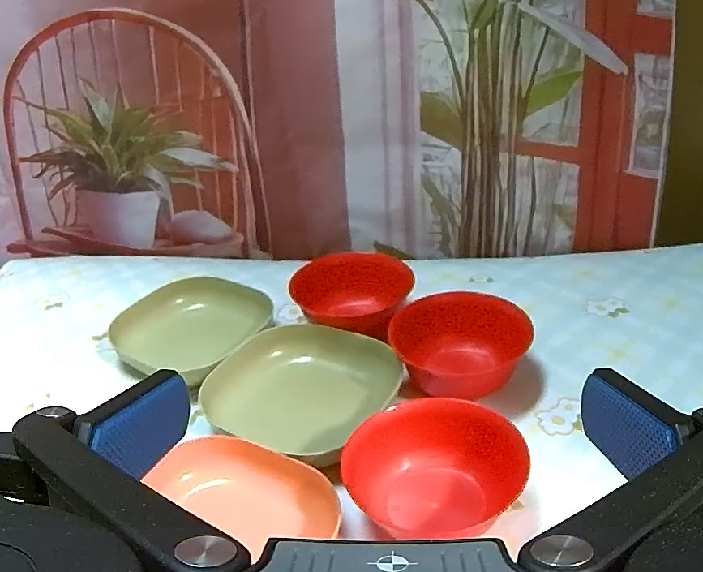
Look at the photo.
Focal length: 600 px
Between pixel column 314, row 283 and pixel column 260, row 77, the object deeper in the scene is pixel column 260, row 77.
Pixel column 609, row 225 has a depth from the camera of seven hundred ten millimetres.
Seen from the camera, of pixel column 91, row 169 and pixel column 49, row 374 the further one is pixel column 91, row 169.
Pixel column 448, row 108 appears at a camera distance of six hundred seventy-seven millimetres.
The depth of pixel column 89, row 80 is seven hundred thirty millimetres.
